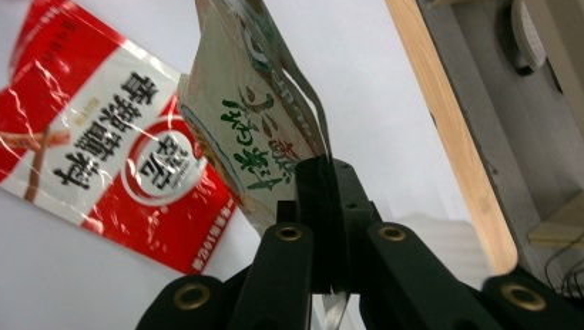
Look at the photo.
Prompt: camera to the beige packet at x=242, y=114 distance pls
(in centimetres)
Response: about 14.2 centimetres

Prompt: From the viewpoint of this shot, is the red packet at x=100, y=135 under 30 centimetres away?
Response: yes

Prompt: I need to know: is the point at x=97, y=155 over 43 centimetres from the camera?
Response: no

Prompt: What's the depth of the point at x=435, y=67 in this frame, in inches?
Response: about 18.3 inches

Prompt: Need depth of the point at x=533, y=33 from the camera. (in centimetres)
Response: about 147.2 centimetres

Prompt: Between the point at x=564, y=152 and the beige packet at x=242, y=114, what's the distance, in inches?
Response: about 80.4 inches

